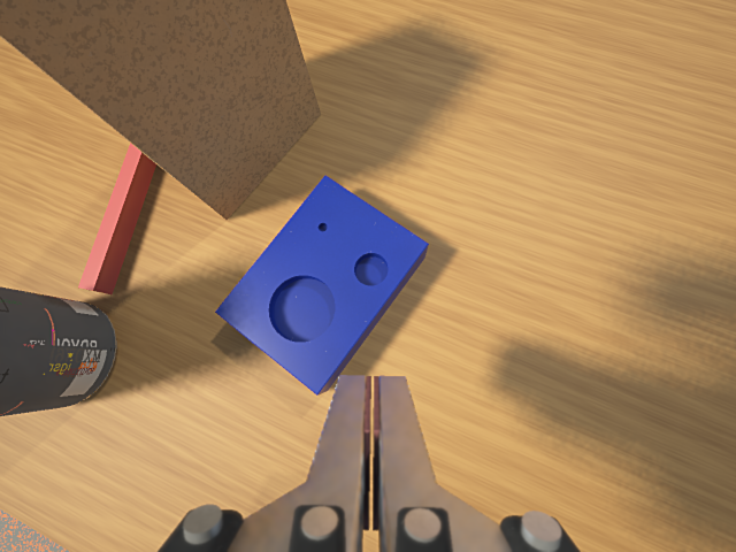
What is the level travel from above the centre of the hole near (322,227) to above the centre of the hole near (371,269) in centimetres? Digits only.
3.0

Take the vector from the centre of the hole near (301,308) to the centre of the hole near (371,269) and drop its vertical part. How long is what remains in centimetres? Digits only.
3.5

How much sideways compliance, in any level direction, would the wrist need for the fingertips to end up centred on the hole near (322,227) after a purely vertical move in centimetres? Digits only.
7.9

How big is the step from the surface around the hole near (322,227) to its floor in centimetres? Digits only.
0.4

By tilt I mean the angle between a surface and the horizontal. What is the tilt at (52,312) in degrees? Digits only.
90

